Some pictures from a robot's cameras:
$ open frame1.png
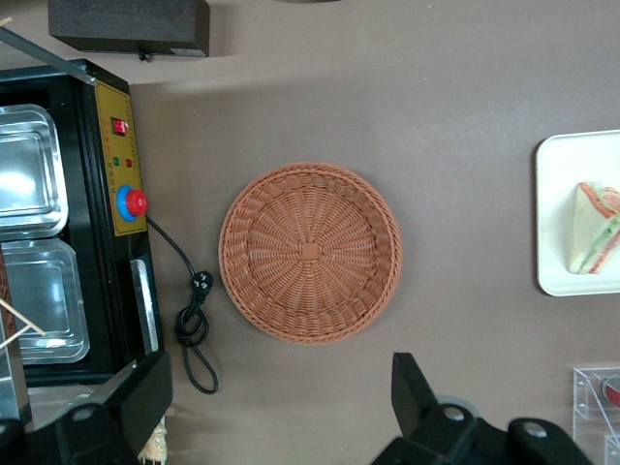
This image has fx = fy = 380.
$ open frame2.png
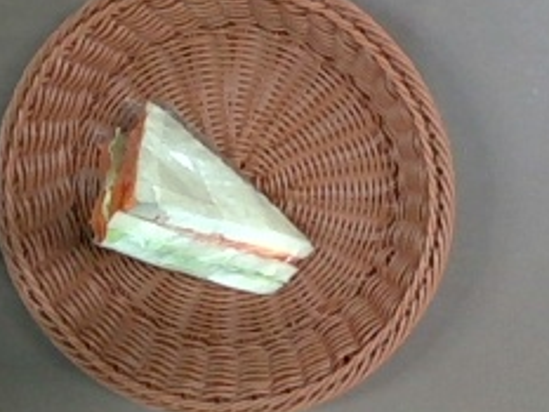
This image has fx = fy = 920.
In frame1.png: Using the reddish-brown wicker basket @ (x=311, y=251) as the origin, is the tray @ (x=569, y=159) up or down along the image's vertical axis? up
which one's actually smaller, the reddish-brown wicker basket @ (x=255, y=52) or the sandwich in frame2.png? sandwich
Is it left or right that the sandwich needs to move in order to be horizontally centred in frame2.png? right
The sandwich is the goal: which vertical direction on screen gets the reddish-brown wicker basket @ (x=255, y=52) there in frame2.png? down
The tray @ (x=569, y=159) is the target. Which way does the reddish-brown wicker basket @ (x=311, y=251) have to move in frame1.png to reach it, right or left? right
